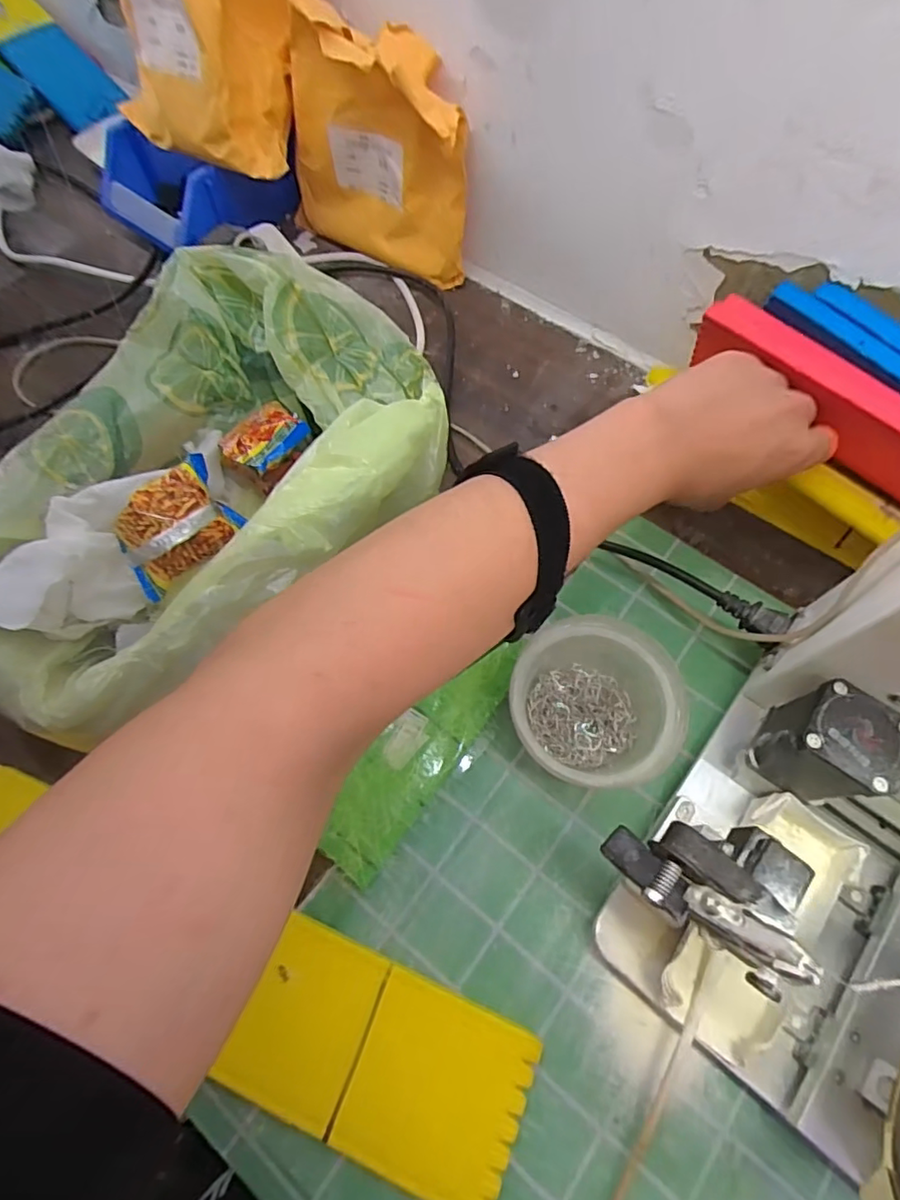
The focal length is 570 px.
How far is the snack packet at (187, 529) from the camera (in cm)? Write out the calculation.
Endpoints: (140, 588), (245, 517)
True span ≈ 7.3 cm
Span in pixels = √((245 - 140)² + (588 - 517)²) = 127 px
Depth = focal length · true span / span in pixels = 570 · 7.3 / 127 = 32.8 cm
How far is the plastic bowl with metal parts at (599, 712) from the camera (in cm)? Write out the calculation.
Endpoints: (508, 705), (688, 705)
True span ≈ 11.1 cm
Span in pixels = 688 - 508 = 180 px
Depth = focal length · true span / span in pixels = 570 · 11.1 / 180 = 35.1 cm
